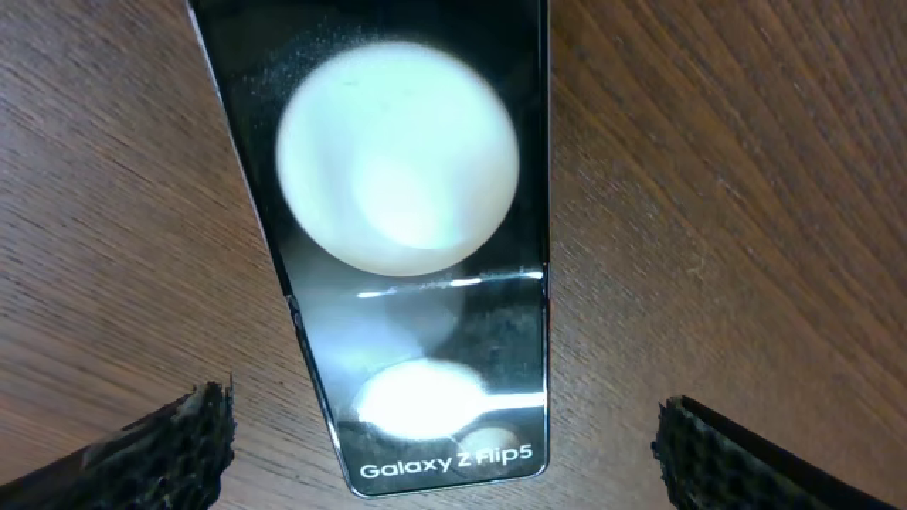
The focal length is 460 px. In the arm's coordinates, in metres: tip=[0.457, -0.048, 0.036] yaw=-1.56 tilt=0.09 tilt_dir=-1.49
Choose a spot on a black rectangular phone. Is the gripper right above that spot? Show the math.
Black rectangular phone: pixel (423, 339)
Going straight down, the gripper lands at: (439, 315)
Error right in the picture ≈ -0.005 m
Error up in the picture ≈ -0.008 m
Picture right, in the arm's axes = (cos(yaw), sin(yaw)) = (cos(-1.56), sin(-1.56)) = (0.011, -1.000)
Picture up, in the arm's axes = (-sin(yaw), cos(yaw)) = (1.000, 0.011)
Move = error right · picture right + error up · picture up = -0.005 · (0.011, -1.000) + (-0.008) · (1.000, 0.011) = (-0.008, 0.005) m
New position = tip + move = (0.457, -0.048) + (-0.008, 0.005) = (0.449, -0.043) m
Length of the move = √((-0.008)² + 0.005²) = 0.009 m
Lined up (within 0.02 m)? 0.009 < 0.02, so yes
